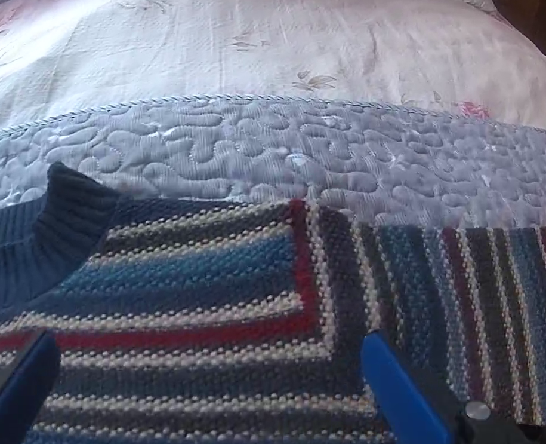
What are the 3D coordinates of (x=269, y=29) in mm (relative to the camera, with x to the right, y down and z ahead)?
(4, -242, 419)

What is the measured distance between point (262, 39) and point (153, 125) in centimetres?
21.2

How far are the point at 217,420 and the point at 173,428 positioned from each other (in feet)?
0.072

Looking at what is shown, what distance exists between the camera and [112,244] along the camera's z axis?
20.6 cm

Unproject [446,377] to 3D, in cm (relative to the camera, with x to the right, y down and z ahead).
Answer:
(10.3, 8.5, 18.0)

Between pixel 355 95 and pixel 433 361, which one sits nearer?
pixel 433 361

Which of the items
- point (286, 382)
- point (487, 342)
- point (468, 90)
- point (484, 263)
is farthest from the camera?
point (468, 90)

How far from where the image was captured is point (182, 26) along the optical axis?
394 mm

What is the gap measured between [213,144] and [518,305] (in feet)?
0.829

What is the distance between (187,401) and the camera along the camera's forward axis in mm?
160

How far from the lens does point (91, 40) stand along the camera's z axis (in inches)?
14.03

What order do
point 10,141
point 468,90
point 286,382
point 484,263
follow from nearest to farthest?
point 286,382 → point 484,263 → point 10,141 → point 468,90

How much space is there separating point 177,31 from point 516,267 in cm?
42.1

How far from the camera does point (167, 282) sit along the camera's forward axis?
0.197m

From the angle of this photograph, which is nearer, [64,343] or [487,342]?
[64,343]

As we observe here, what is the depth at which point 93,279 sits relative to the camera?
0.640ft

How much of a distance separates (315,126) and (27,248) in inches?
9.36

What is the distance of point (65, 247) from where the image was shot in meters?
0.203

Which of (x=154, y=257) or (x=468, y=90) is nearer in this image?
(x=154, y=257)

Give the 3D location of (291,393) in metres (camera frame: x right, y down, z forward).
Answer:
(0.011, 0.083, 0.166)

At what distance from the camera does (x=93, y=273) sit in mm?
197

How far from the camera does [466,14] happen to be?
56.2cm

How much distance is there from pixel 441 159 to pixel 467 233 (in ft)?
0.296
